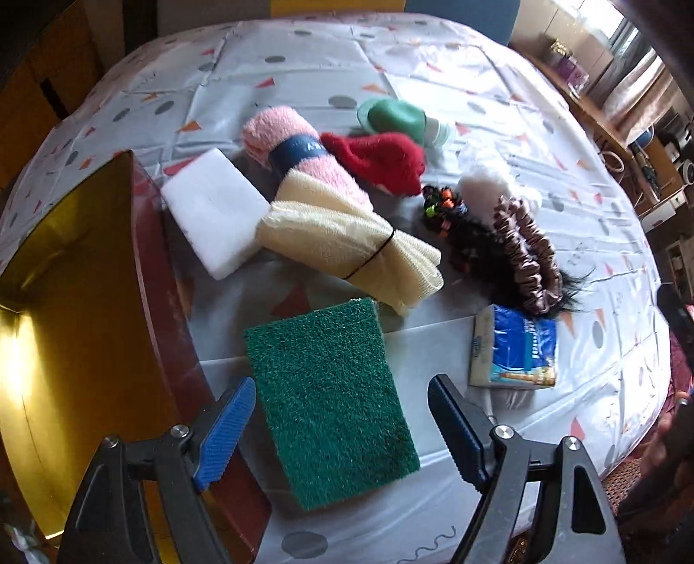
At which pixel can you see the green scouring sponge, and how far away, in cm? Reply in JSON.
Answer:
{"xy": [330, 401], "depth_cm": 12.3}

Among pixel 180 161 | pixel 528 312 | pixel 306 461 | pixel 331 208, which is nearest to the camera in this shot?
pixel 306 461

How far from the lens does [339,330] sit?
0.132 metres

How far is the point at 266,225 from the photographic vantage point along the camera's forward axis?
113 millimetres

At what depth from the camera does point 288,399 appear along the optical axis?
120 mm

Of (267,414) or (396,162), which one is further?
(396,162)

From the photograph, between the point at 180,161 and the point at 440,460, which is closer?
the point at 440,460

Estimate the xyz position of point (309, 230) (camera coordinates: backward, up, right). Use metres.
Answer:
(-0.121, 0.034, -0.015)

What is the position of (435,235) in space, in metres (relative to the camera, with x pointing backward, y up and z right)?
(-0.192, 0.052, 0.072)

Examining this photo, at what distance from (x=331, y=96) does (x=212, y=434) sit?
310mm

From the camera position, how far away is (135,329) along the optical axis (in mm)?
144

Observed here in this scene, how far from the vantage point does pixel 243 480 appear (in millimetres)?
115

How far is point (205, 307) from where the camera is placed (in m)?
0.158

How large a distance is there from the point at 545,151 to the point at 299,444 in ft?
1.529

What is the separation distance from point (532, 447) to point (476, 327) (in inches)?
4.73

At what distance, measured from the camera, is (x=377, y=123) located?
192 millimetres

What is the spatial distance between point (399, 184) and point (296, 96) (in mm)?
173

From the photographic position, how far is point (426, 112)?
0.625 ft
